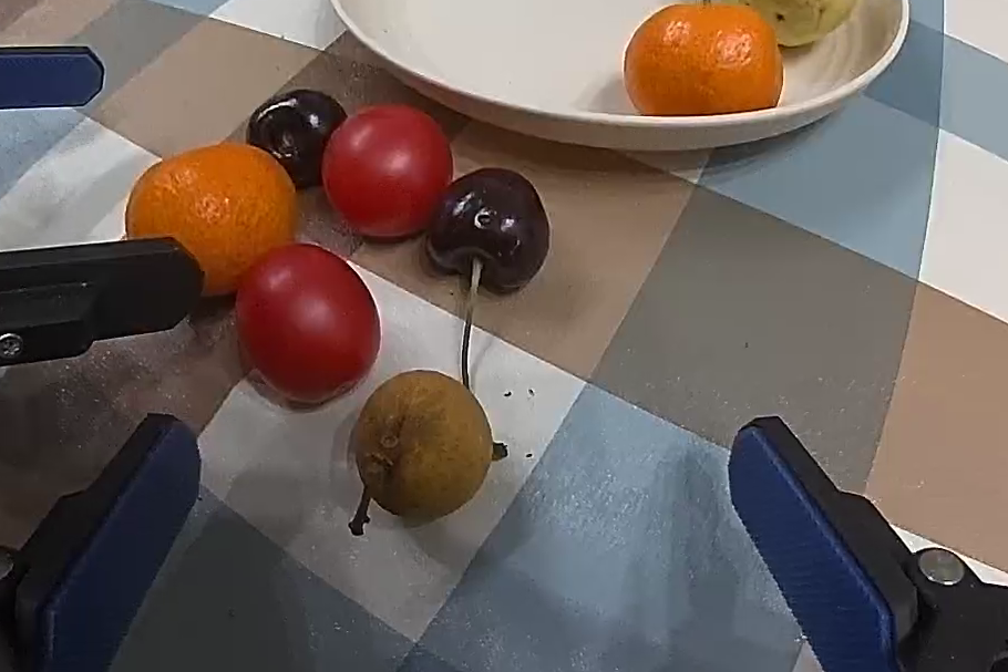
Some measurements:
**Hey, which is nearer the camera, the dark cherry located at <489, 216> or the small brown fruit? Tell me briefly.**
Closer: the small brown fruit

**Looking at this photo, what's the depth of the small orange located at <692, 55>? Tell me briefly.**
Roughly 15 cm from the viewpoint.

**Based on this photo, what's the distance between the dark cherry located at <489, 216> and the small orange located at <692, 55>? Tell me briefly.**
Just about 6 cm.

